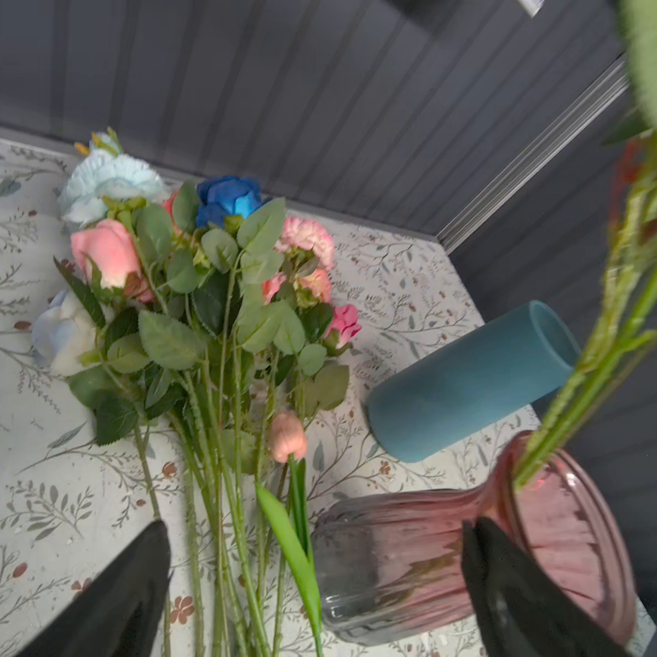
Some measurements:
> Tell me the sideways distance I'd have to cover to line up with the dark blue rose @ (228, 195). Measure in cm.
About 7.6 centimetres to the left.
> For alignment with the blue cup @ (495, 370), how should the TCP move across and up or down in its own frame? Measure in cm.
Go 15.7 centimetres to the right and 9.1 centimetres down.
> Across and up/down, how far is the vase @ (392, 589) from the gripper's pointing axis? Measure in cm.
To line the gripper up with the vase @ (392, 589) in its own frame, it should move 5.1 centimetres to the right and 17.3 centimetres down.
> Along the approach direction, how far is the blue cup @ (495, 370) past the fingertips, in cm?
That'd be 21.3 centimetres.
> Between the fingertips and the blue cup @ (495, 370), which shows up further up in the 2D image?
The blue cup @ (495, 370) is further up in the 2D image.
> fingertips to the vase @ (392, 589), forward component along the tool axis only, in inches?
Still 3.4 inches.
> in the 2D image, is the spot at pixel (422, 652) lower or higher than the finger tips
In the 2D image, the spot at pixel (422, 652) appears lower than the finger tips.
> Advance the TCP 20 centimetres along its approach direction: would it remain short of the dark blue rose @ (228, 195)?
Yes.
